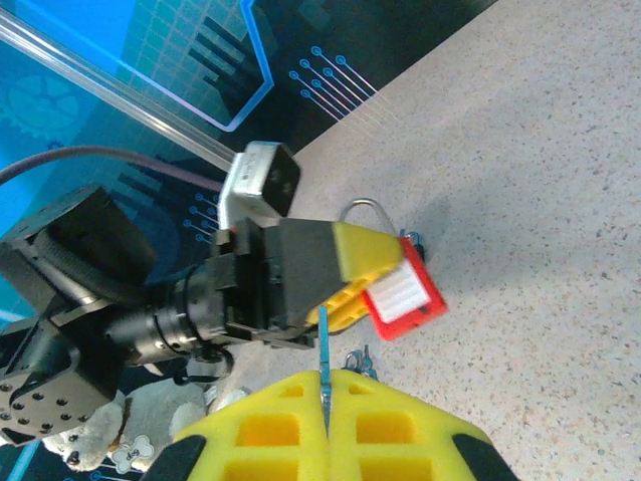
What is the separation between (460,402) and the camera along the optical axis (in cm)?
29.0

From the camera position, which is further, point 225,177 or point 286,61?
point 225,177

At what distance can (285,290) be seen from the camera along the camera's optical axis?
205 mm

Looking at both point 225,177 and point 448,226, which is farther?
point 225,177

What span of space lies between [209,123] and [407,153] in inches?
22.11

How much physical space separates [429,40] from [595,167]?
1.269 ft

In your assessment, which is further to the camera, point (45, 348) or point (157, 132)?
point (157, 132)

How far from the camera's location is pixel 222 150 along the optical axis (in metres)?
0.966

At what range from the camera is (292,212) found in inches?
29.71

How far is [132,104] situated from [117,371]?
2.541 ft

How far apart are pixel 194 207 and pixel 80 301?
2.408ft

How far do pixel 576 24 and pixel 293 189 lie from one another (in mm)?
328

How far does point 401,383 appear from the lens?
1.132 ft

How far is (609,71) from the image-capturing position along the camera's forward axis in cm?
31.9

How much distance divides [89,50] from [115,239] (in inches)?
30.92

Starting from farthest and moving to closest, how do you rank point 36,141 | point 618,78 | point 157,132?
1. point 157,132
2. point 36,141
3. point 618,78

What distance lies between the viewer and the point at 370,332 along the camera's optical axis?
410 millimetres

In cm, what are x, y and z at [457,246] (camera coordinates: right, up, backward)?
(12.8, -0.6, -36.7)

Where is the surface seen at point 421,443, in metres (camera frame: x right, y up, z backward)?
(0.016, -0.032, -0.061)

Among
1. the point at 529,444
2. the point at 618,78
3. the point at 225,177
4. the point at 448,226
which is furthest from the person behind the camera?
the point at 225,177

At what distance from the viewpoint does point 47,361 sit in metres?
0.240

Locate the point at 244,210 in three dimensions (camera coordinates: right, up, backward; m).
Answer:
(-0.050, 0.020, -0.259)

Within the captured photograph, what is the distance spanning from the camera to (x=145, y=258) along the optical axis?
24.2 centimetres
